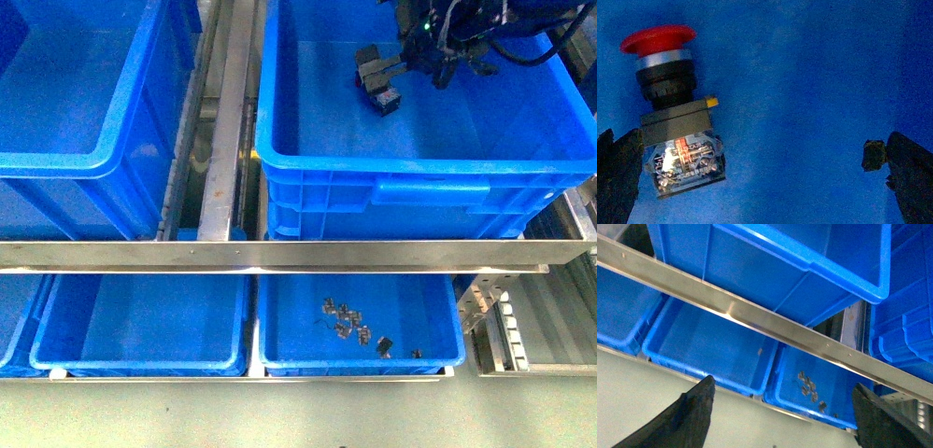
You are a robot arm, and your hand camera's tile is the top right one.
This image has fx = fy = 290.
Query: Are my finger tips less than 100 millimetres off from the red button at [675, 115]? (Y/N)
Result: Y.
